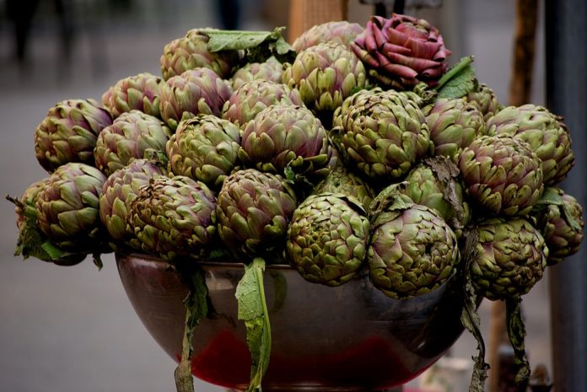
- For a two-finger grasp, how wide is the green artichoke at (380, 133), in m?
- 0.10 m.
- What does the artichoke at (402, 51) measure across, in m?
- 0.10 m.
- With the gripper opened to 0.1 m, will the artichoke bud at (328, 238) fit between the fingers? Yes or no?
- Yes.
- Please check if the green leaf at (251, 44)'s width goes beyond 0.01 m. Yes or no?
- Yes.
